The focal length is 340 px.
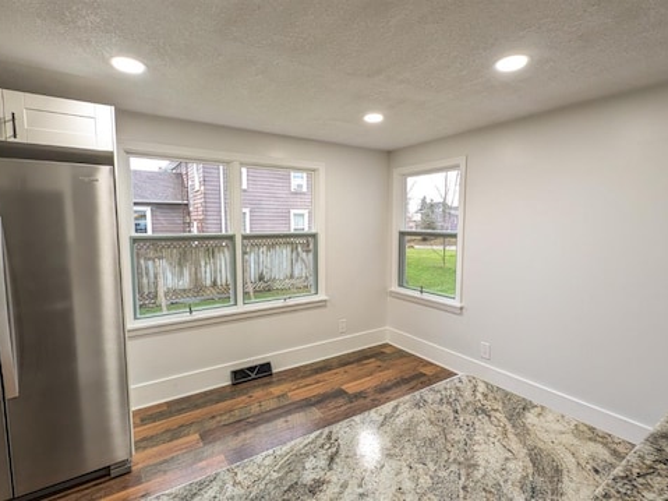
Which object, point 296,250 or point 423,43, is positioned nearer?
point 423,43

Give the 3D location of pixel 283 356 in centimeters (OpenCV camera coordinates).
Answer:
(-50, 106, 343)

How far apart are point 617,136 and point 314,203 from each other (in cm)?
246

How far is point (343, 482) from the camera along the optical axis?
77 centimetres

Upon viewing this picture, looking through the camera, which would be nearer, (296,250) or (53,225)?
(53,225)

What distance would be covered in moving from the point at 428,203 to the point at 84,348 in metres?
3.17

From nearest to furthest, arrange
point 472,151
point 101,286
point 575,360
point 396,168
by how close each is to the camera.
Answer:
point 101,286
point 575,360
point 472,151
point 396,168

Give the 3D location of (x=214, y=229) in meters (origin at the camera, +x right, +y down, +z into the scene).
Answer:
(-1.08, -0.19, 3.10)

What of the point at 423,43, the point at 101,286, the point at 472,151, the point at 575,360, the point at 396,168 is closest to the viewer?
the point at 423,43

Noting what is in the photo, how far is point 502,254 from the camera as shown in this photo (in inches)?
115

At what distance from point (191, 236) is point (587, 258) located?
3070 mm

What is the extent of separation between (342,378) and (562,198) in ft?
7.79

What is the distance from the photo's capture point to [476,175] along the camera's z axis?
121 inches

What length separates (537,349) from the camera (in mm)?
2719

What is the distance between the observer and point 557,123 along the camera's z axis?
250 cm

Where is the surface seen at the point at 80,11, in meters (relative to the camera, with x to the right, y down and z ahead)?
(-0.99, -0.93, 1.35)

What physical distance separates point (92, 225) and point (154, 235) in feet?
3.21

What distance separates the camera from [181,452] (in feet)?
7.36

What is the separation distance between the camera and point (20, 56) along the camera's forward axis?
1.70 metres

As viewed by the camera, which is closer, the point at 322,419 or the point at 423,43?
the point at 423,43

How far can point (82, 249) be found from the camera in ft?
6.03

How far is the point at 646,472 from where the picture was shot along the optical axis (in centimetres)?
68

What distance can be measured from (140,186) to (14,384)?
157cm
